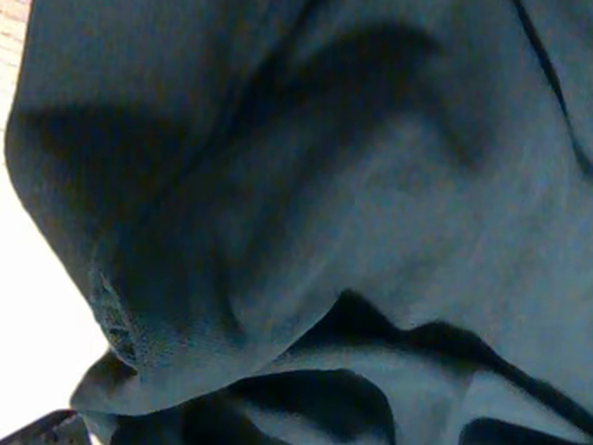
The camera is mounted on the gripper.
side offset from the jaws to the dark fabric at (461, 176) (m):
0.034 right
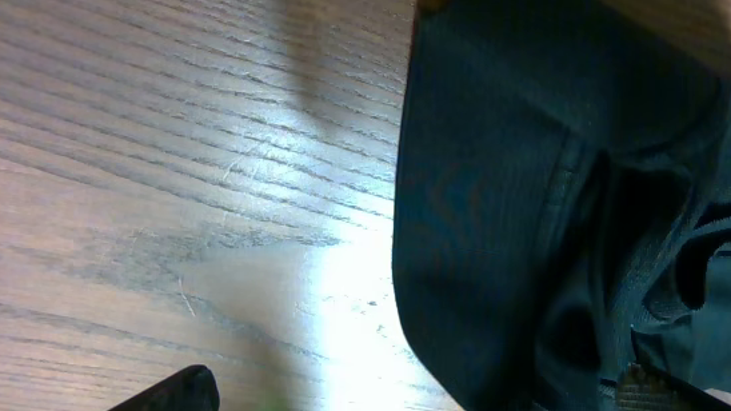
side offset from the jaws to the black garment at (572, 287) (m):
0.059 right
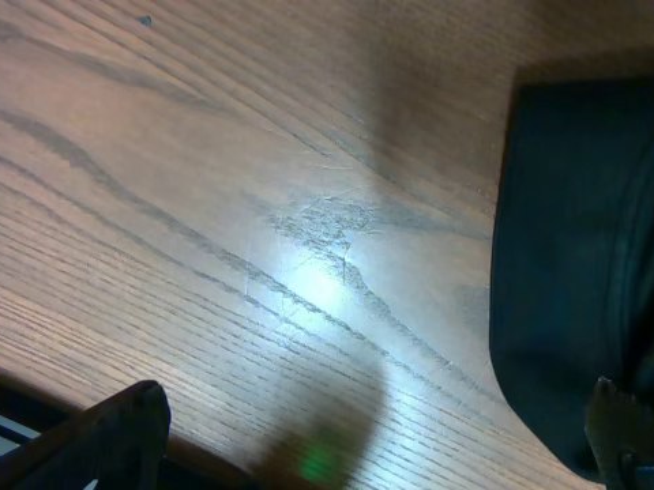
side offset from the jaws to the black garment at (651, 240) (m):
0.136 right
